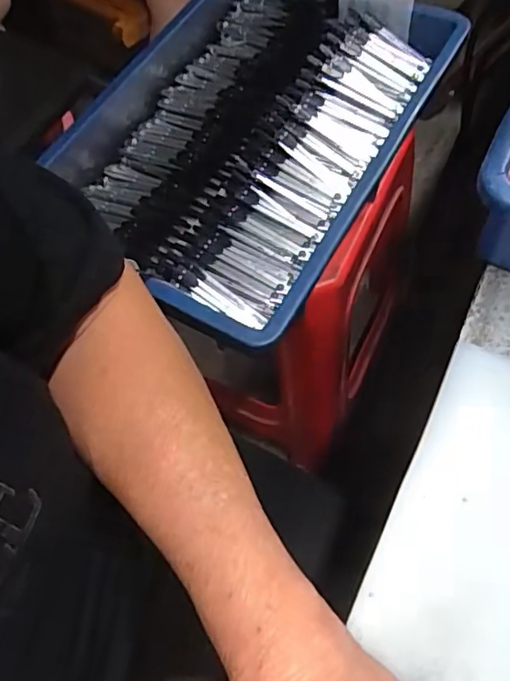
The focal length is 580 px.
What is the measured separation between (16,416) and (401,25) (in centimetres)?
58.9

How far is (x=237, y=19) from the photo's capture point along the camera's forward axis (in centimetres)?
63.2

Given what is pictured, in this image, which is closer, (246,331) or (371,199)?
(246,331)

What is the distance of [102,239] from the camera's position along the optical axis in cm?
29.5

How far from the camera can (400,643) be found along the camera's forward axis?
26.2cm

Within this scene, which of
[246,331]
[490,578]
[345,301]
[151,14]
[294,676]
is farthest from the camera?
[151,14]

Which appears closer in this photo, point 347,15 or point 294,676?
point 294,676

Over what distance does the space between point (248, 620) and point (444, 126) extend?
114.4 cm

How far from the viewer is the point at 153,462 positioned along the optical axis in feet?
0.858

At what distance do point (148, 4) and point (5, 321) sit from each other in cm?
87.9

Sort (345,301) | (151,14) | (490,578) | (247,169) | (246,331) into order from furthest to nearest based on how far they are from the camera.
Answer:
(151,14)
(345,301)
(247,169)
(246,331)
(490,578)

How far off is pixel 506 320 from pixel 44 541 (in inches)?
10.44

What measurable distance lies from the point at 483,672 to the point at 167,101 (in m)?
0.555

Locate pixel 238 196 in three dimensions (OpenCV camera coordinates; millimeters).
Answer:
(-16, -136, 540)

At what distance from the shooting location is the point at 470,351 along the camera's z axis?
31.5 centimetres

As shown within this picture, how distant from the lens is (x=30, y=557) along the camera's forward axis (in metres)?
0.232

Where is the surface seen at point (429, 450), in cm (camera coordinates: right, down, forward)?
(8.8, 5.5, 29.4)

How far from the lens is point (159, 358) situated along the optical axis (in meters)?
0.291

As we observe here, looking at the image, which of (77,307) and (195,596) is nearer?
(195,596)

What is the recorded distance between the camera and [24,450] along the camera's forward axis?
23.0cm

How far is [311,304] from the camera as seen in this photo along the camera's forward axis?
1.847 ft

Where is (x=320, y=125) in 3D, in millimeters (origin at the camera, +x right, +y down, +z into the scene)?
(64, -213, 560)

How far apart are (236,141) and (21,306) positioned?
0.384 metres
